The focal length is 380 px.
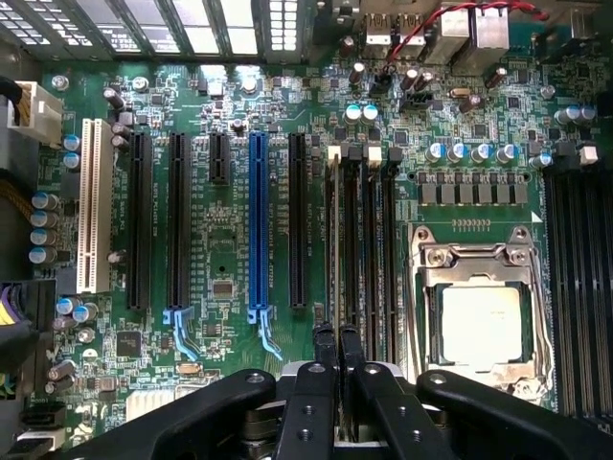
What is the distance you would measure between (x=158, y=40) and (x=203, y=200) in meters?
0.08

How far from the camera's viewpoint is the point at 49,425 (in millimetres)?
181

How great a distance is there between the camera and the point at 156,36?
0.18 m

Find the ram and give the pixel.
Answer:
(336, 285)

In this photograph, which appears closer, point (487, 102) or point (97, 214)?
point (97, 214)

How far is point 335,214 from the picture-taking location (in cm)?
19.9

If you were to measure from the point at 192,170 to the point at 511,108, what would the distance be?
0.18 metres

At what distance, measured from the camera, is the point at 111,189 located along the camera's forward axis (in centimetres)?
19.5

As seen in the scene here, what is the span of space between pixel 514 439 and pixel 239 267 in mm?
143

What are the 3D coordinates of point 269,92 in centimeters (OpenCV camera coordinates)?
(-2.0, -7.8, 20.7)

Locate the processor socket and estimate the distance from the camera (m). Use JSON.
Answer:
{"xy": [479, 321], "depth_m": 0.196}

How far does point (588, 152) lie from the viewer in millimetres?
194

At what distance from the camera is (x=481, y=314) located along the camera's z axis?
19.6 centimetres

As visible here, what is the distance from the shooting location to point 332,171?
19.6cm

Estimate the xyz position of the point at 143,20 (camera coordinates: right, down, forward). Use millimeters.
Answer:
(-75, -99, 173)

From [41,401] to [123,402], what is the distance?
0.04 meters

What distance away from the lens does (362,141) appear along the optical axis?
0.21 meters
